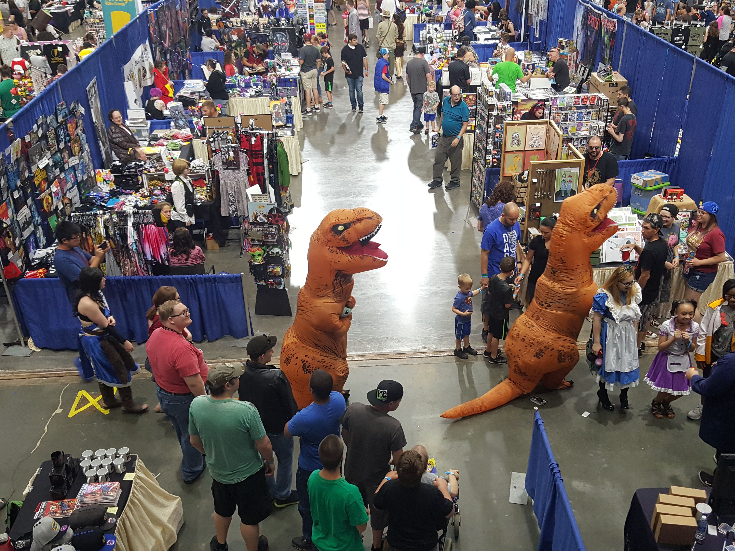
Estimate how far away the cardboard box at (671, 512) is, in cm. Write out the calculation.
Opposite edges: (650, 522), (691, 510)
Real size ≈ 26.5 cm
Apparent size = √((691 − 650)² + (522 − 510)²) = 43 px
Focal length ≈ 680 px
Distance = focal length × real size / apparent size = 680 × 26.5 / 43 = 419.1 cm
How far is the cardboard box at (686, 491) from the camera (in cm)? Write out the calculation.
Opposite edges: (669, 489), (706, 495)
Real size ≈ 24.3 cm
Apparent size = √((706 − 669)² + (495 − 489)²) = 37 px
Distance = focal length × real size / apparent size = 680 × 24.3 / 37 = 446.6 cm
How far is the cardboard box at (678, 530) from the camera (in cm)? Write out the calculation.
Opposite edges: (654, 530), (696, 530)
Real size ≈ 25.9 cm
Apparent size = 696 − 654 = 42 px
Distance = focal length × real size / apparent size = 680 × 25.9 / 42 = 419.3 cm
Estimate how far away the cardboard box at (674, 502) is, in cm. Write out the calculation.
Opposite edges: (657, 497), (695, 504)
Real size ≈ 24.4 cm
Apparent size = √((695 − 657)² + (504 − 497)²) = 39 px
Distance = focal length × real size / apparent size = 680 × 24.4 / 39 = 425.4 cm
